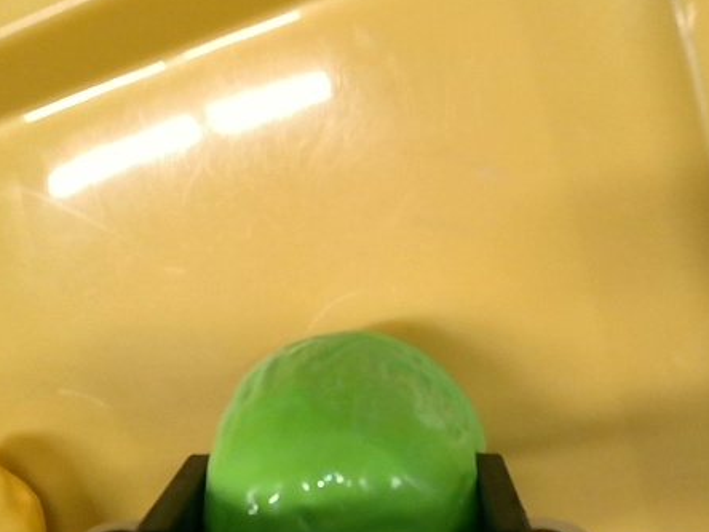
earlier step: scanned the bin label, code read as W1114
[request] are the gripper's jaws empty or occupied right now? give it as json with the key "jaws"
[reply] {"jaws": "occupied"}
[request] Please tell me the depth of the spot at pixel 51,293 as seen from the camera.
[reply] 8.3 inches
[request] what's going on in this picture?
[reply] a glossy green rounded object sits between two dark gripper fingers over a shiny yellow surface, with a bit of a yellow object at the lower left edge.
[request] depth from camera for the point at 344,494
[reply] 4.5 inches
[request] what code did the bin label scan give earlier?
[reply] the bin label code was W1114.
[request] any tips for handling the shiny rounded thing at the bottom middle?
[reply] keep a firm, even grip on both sides without squeezing too hard, since its smooth surface could slip.
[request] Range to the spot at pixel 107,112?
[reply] 7.8 inches
